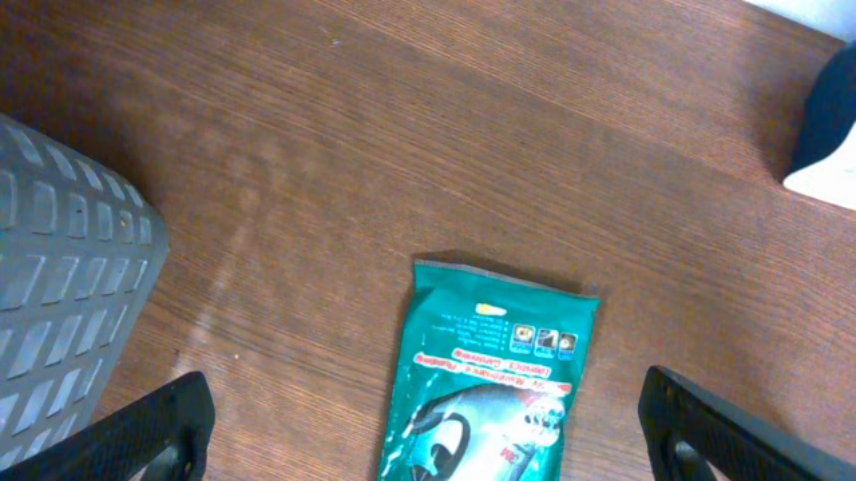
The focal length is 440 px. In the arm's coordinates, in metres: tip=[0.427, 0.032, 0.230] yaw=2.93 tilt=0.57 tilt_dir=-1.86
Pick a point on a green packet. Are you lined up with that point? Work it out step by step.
Green packet: at (498, 329)
Spot straight below the gripper: (412, 319)
Gap right in the picture ≈ 0.061 m
Gap up in the picture ≈ -0.006 m
Picture right, in the arm's axes = (cos(yaw), sin(yaw)) = (cos(2.93), sin(2.93)) = (-0.978, 0.210)
Picture up, in the arm's axes = (-sin(yaw), cos(yaw)) = (-0.210, -0.978)
Move = gap right × picture right + gap up × picture up = 0.061 × (-0.978, 0.210) + (-0.006) × (-0.210, -0.978) = (-0.058, 0.019) m
New position = tip + move = (0.427, 0.032) + (-0.058, 0.019) = (0.369, 0.051) m
Length of the move = √((-0.058)² + 0.019²) = 0.061 m
Lined up (within 0.02 m)? 0.061 ≥ 0.02, so no
